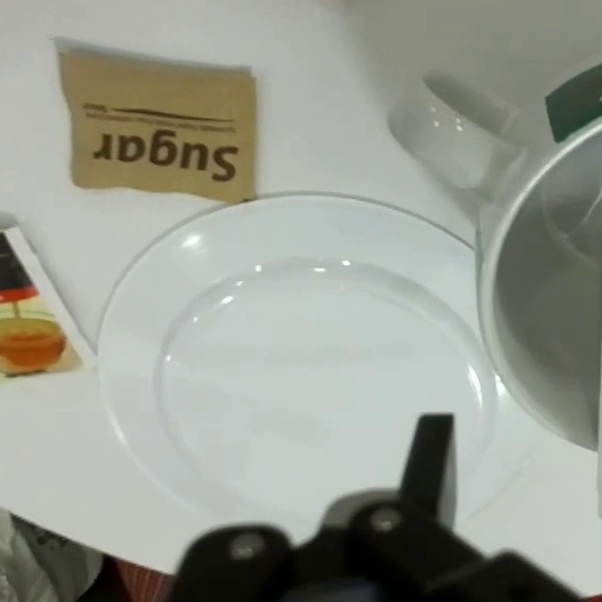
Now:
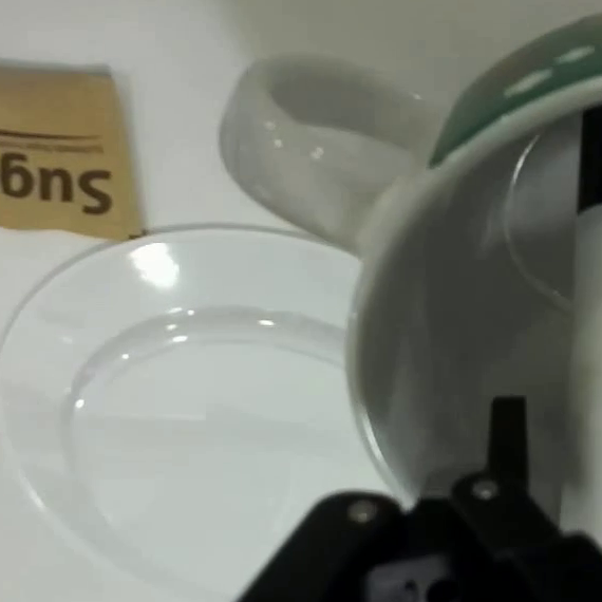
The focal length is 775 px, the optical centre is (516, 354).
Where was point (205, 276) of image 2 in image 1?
[300, 233]
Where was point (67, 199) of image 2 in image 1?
[201, 168]
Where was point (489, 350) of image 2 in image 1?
[535, 285]
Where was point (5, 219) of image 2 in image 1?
[145, 182]
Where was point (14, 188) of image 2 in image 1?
[159, 158]
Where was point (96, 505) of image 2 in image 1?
[173, 430]
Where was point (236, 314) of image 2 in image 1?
[321, 264]
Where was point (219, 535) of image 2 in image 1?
[276, 456]
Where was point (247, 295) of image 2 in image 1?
[333, 249]
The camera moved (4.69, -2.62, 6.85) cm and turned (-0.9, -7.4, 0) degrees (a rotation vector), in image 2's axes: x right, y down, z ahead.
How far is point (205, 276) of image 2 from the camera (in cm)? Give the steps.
In image 1: (300, 233)
Lens distortion: small
Without the rotation = (300, 233) rotated by (0.9, 7.4, 0) degrees = (404, 224)
Shift in x = 404 - 205 = 199 px
Pixels from centre = 404 - 516 = -112 px
Depth = (focal length * move right - pixels from centre * move ahead) / shift = (775 * 4.69 - (-112) * 6.85) / 199 = (3634.75 - (-767.2)) / 199 = 4401.95 / 199 = 22.1 cm
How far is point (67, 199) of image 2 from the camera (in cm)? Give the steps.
In image 1: (201, 168)
Lens distortion: small
Without the rotation = (201, 168) rotated by (0.9, 7.4, 0) degrees = (311, 163)
Shift in x = 311 - 67 = 244 px
Pixels from centre = 311 - 516 = -205 px
Depth = (focal length * move right - pixels from centre * move ahead) / shift = (775 * 4.69 - (-205) * 6.85) / 244 = (3634.75 - (-1404.25)) / 244 = 5039 / 244 = 20.7 cm
